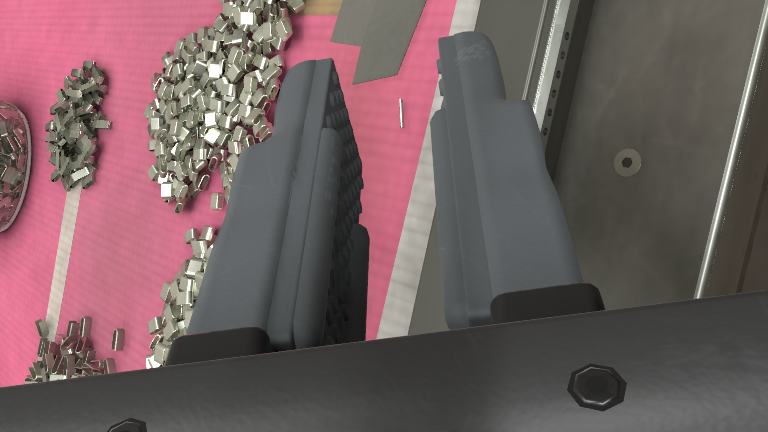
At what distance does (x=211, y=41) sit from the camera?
0.976 feet

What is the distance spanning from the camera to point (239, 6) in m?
0.28

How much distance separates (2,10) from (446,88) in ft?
1.62

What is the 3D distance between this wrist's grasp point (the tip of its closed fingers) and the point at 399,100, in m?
0.08

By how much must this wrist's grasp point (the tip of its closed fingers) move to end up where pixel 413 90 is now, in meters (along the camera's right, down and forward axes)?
(0.006, -0.016, 0.075)

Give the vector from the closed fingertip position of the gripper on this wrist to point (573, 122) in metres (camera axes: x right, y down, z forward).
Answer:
(0.048, -0.001, 0.038)

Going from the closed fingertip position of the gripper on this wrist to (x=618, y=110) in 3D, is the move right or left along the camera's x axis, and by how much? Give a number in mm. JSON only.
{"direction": "right", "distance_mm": 57}

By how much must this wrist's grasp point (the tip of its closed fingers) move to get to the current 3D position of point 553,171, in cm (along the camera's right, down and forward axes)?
(4.3, 1.2, 4.0)

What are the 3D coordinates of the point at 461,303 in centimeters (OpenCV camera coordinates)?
(0.9, 1.0, 8.6)

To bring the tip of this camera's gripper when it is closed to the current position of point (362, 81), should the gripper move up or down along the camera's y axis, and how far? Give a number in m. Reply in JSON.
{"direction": "up", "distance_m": 0.022}

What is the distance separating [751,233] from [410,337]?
0.14 meters

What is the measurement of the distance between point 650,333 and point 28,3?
1.676 ft

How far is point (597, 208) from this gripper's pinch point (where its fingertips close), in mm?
64

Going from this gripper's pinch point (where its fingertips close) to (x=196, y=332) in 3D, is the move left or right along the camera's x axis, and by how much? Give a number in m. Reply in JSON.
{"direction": "left", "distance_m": 0.026}

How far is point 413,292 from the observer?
0.712 ft

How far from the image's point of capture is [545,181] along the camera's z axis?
0.10 metres

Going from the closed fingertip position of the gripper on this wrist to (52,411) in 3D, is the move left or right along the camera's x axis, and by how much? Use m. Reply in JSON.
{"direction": "left", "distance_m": 0.036}

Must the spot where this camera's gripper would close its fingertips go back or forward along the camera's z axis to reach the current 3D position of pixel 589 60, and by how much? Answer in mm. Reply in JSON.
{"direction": "forward", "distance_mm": 37}

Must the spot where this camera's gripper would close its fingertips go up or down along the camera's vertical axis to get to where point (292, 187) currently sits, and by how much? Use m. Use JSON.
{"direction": "down", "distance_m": 0.019}

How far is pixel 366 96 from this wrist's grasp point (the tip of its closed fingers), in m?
0.09
